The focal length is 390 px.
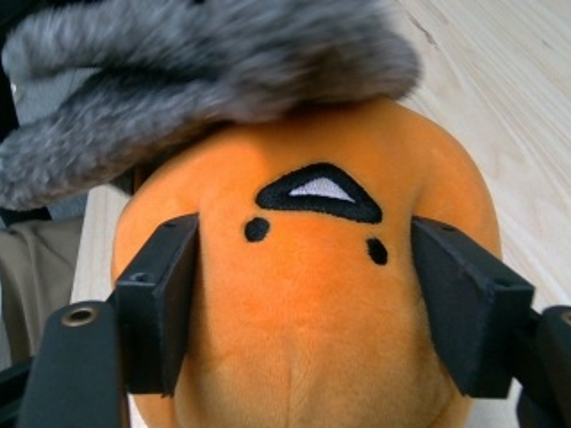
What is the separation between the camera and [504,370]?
73mm

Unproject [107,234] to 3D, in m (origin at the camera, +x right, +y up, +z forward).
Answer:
(-0.099, -0.011, 0.210)

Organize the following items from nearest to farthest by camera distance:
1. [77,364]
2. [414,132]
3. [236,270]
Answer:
[77,364], [236,270], [414,132]

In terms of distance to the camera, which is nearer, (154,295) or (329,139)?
(154,295)

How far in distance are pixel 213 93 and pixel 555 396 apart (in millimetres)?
91

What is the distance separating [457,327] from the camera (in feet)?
0.25

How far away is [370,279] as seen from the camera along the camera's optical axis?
0.276 ft

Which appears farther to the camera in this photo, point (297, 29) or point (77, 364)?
point (297, 29)

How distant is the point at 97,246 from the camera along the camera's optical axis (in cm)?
20.6

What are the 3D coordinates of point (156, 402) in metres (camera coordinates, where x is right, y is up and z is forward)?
(-0.028, -0.041, 0.083)

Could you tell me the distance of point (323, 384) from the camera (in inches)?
2.94

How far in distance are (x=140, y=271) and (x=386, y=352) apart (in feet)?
0.17

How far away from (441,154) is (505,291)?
5.4cm

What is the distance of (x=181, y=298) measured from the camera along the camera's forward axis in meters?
0.08

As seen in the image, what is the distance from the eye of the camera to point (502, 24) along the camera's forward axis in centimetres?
33.4

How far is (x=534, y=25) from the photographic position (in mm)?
329

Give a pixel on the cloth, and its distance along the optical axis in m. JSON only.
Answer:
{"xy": [200, 54], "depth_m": 0.092}

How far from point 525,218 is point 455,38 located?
18.6 cm
